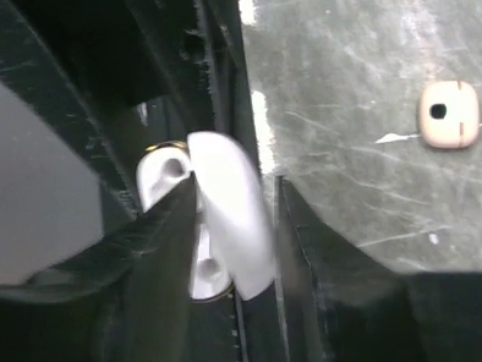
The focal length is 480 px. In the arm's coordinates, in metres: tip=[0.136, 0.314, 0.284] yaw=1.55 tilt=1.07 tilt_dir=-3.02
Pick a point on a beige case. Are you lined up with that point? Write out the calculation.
Beige case: at (448, 115)
Going straight down, the gripper lands at: (235, 191)
Offset right in the picture ≈ 0.096 m
Offset up in the picture ≈ 0.071 m
Picture right, in the arm's axes = (cos(yaw), sin(yaw)) = (cos(1.55), sin(1.55)) = (0.021, 1.000)
Picture up, in the arm's axes = (-sin(yaw), cos(yaw)) = (-1.000, 0.021)
Move = offset right × picture right + offset up × picture up = 0.096 × (0.021, 1.000) + 0.071 × (-1.000, 0.021) = (-0.069, 0.097) m
New position = tip + move = (0.136, 0.314) + (-0.069, 0.097) = (0.067, 0.411) m
Length of the move = √((-0.069)² + 0.097²) = 0.119 m
Lined up (within 0.02 m)? 0.119 ≥ 0.02, so no
